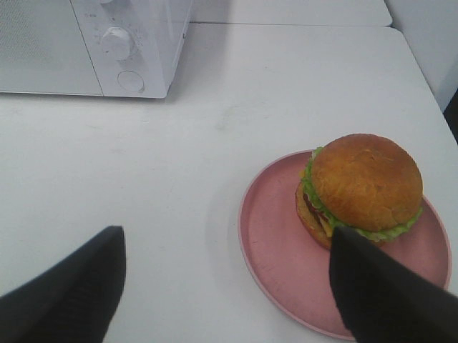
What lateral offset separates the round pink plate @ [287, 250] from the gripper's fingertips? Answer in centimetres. Roughly 6.4 centimetres right.
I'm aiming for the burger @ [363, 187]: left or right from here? For the burger @ [363, 187], it's right.
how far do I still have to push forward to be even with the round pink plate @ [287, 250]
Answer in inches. It's 8.2 inches.
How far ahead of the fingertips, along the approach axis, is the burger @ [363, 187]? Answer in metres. Around 0.173 metres to go.
